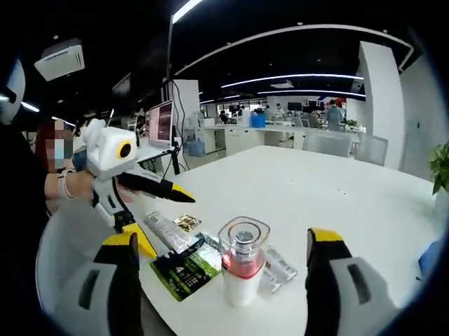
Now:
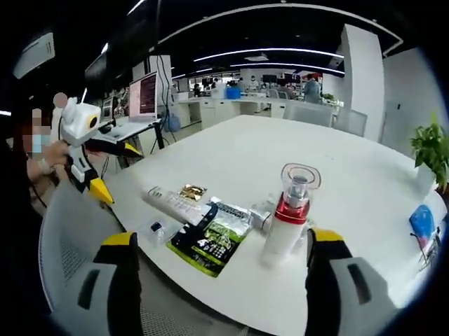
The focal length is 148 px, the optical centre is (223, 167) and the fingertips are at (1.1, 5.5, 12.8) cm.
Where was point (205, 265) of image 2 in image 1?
[175, 290]
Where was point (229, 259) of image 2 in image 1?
[197, 289]
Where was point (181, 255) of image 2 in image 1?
[159, 275]
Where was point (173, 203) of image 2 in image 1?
[165, 230]
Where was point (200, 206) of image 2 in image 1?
[190, 236]
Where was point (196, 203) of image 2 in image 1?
[187, 233]
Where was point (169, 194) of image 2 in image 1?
[164, 221]
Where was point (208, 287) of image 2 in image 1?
[171, 308]
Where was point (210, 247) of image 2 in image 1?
[184, 275]
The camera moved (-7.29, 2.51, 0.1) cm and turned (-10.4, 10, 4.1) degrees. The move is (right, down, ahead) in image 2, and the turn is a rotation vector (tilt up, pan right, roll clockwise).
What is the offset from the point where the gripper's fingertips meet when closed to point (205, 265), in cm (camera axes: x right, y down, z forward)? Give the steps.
In image 1: (175, 290)
Lens distortion: too large to triangulate
Estimated depth ≈ 19.8 cm
Right of the camera ≈ -2.7 cm
Down from the camera ≈ 15.7 cm
From the fingertips = (right, down, depth) - fingertips = (-2.7, 15.7, 19.8) - (1.1, 5.5, 12.8) = (-3.8, 10.2, 7.0) cm
If I closed now, would that point be between the fingertips? no
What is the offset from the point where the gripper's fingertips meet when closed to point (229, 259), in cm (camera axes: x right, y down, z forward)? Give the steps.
In image 1: (197, 289)
Lens distortion: too large to triangulate
Estimated depth ≈ 20.7 cm
Right of the camera ≈ 1.1 cm
Down from the camera ≈ 14.9 cm
From the fingertips = (right, down, depth) - fingertips = (1.1, 14.9, 20.7) - (1.1, 5.5, 12.8) = (0.0, 9.4, 7.9) cm
If I closed now, would that point be between the fingertips? no
